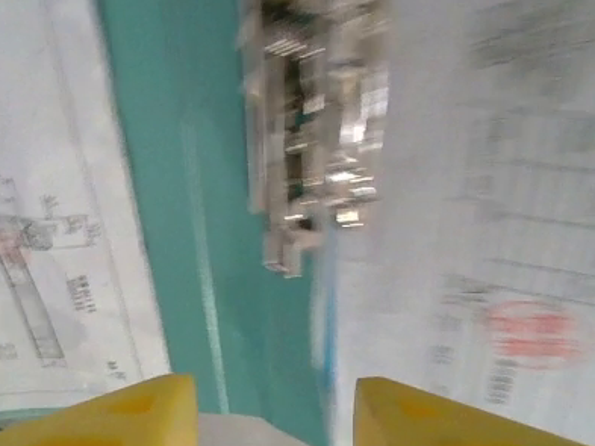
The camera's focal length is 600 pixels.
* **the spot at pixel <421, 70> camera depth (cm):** 11.9
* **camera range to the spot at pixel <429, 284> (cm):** 15.7
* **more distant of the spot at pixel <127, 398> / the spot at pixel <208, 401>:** spot at pixel <208, 401>
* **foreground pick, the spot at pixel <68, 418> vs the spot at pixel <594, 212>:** spot at pixel <68, 418>
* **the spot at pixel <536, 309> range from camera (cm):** 14.7
